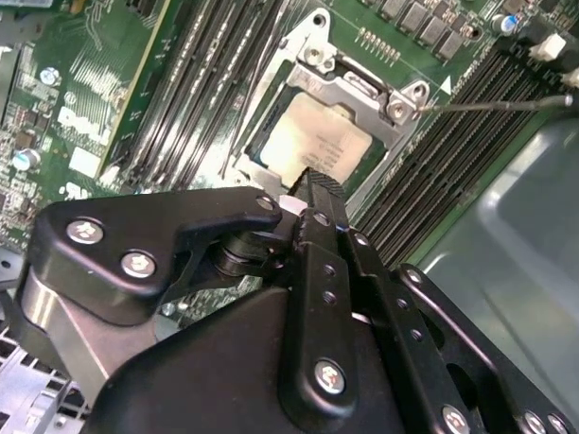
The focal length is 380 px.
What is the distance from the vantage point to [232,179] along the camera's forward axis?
19.1 centimetres

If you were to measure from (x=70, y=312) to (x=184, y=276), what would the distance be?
0.035m

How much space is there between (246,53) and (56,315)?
0.136 metres

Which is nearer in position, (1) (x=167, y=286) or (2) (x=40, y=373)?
(1) (x=167, y=286)

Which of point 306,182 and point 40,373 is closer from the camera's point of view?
point 306,182

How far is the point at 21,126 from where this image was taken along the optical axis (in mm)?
183

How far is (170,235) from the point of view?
0.082 m

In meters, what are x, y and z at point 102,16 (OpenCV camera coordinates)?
(-0.081, -0.087, 0.161)

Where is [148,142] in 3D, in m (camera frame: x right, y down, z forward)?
(-0.069, -0.037, 0.182)

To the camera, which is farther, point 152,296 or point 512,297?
point 512,297

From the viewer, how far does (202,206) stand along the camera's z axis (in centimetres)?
9.9

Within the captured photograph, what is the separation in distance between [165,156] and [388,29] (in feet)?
0.395

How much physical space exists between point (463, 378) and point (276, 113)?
130 mm

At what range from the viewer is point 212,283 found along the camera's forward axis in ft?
0.359

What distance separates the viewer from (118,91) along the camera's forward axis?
0.175 metres

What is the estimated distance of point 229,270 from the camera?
4.39 inches

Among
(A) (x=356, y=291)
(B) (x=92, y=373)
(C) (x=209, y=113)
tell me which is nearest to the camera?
(B) (x=92, y=373)

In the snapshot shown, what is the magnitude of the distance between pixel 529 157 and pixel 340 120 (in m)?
0.100

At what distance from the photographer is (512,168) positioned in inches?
7.56

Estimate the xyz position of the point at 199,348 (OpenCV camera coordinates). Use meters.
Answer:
(-0.016, 0.023, 0.066)

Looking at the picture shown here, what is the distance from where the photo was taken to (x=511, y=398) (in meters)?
0.087

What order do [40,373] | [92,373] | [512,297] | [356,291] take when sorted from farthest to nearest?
[40,373], [512,297], [356,291], [92,373]

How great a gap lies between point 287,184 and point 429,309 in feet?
0.324
